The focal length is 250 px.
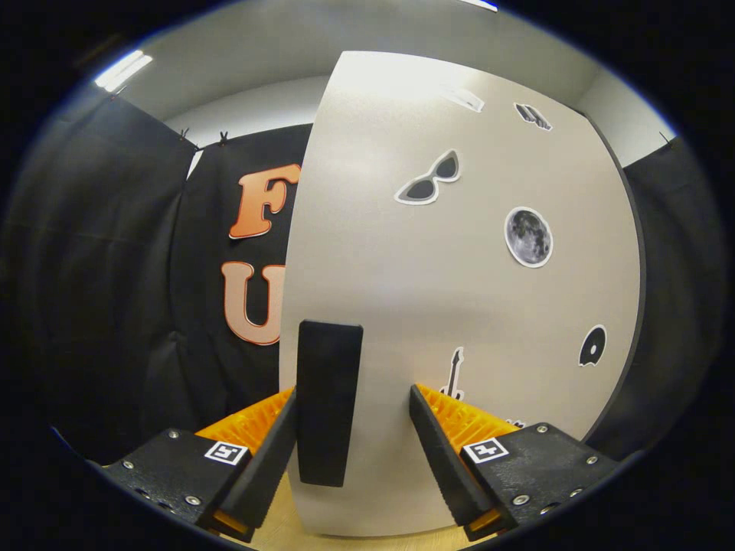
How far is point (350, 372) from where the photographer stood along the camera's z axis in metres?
0.122

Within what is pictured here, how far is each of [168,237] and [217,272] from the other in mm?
260

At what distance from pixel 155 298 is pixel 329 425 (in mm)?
872

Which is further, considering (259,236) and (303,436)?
(259,236)

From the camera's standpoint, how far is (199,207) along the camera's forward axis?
29.07 inches

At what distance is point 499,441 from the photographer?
0.201 ft

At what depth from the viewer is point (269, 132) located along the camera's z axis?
30.53 inches

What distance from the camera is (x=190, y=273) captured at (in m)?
0.721

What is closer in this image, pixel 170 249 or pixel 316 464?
pixel 316 464

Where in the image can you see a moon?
(528, 236)

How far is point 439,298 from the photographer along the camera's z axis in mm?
152

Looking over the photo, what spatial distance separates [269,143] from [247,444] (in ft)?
3.309

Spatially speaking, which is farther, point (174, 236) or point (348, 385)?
point (174, 236)

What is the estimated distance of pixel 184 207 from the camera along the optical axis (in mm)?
719

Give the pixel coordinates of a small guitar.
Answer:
(454, 373)

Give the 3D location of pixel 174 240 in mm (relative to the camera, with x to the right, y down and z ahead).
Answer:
(-689, -153, 697)

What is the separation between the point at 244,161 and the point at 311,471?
1006 millimetres

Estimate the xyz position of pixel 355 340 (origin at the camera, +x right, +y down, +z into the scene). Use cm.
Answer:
(-0.6, 3.8, 12.5)

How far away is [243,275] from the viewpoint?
0.727 m
